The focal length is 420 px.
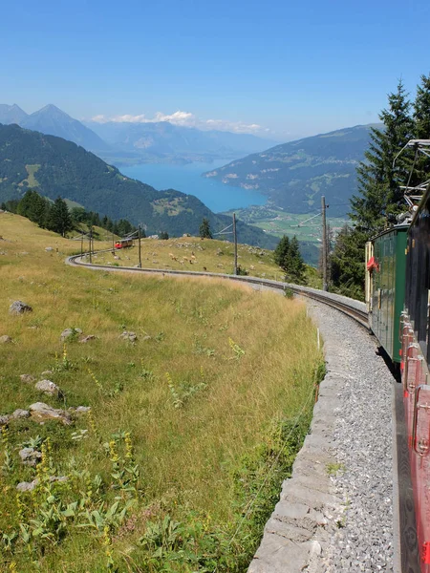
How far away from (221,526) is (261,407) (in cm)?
388

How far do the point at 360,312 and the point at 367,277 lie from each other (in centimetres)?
480

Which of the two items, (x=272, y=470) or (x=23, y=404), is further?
(x=23, y=404)

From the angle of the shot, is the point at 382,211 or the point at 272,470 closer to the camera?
the point at 272,470

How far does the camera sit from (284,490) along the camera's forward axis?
5.49 metres

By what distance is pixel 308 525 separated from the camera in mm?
4828

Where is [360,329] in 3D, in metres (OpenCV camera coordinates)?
(5.58, 1.67, 15.99)

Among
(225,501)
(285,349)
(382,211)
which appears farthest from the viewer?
(382,211)

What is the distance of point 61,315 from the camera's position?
19125mm

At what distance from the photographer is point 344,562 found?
4.30 m

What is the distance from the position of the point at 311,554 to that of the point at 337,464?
1.84 meters

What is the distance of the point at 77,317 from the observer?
1923cm

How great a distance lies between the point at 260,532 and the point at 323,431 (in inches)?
104

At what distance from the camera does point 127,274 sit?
37594 mm

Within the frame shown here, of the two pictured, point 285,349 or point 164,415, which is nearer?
point 164,415

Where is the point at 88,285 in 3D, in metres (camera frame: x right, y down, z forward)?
(-8.60, -0.10, 28.36)

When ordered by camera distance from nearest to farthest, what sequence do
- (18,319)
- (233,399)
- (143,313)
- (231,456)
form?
1. (231,456)
2. (233,399)
3. (18,319)
4. (143,313)

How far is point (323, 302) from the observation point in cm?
2306

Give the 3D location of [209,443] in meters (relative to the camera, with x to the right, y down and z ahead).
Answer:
(-0.10, 2.93, 7.79)

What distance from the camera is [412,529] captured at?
4594 mm

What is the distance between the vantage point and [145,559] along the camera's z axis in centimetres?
454

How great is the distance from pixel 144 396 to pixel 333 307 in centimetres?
1275

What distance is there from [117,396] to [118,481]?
4956mm
